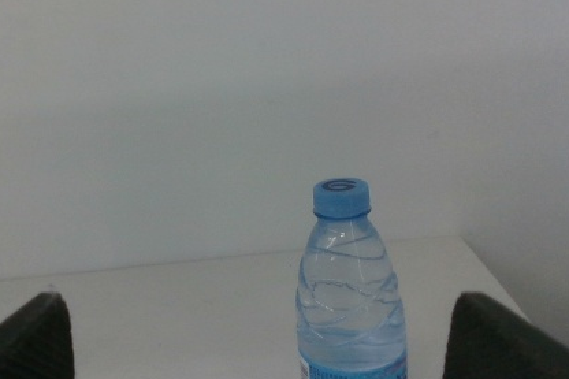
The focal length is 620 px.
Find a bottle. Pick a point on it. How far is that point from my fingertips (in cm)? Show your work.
Where the fingertips would meet: pixel (255, 344), depth ≈ 11.9 cm
Bottle: pixel (350, 305), depth ≈ 35.0 cm
Ahead = object depth − fingertip depth = 35.0 − 11.9 = 23.1 cm
Right of the fingertips ≈ 6.8 cm
Down from the fingertips ≈ 4.0 cm
Straight-line distance = √(ahead² + right² + down²) = √(23.1² + 6.8² + 4.0²) = 24.4 cm
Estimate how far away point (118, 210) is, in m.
0.657
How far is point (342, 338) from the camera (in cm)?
35.3
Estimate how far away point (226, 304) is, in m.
0.579
